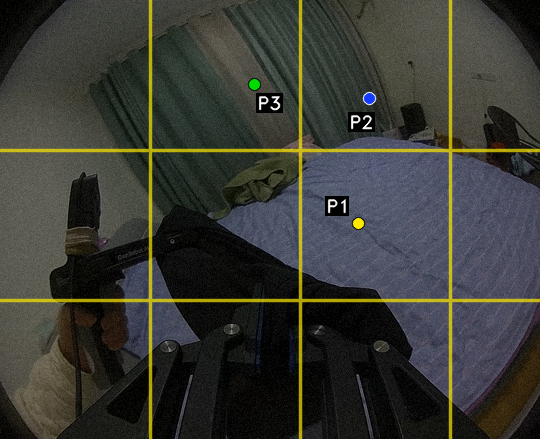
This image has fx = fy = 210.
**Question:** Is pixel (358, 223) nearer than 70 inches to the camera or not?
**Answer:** yes

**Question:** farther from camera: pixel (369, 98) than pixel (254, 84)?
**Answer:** yes

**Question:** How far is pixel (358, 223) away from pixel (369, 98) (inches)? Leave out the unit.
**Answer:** 93.7

